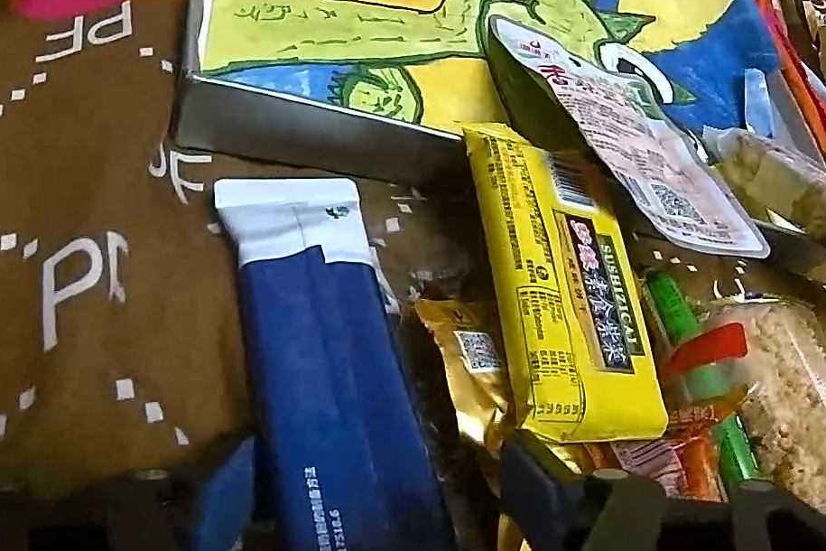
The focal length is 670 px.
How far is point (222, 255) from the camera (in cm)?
18.3
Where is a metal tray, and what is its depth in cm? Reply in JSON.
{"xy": [286, 122], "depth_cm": 20.3}
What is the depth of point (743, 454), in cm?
20.9
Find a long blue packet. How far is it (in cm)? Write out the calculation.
Pixel: (338, 381)
Edges: (259, 430), (411, 385)
Size in pixels = √((411 - 259)² + (430 - 385)²) = 159 px
Real size ≈ 3.7 cm
Distance from the camera = focal length · real size / size in pixels = 670 · 3.7 / 159 = 15.6 cm
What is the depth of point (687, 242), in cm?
21.5
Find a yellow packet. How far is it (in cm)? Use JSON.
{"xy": [564, 292], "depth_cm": 18.4}
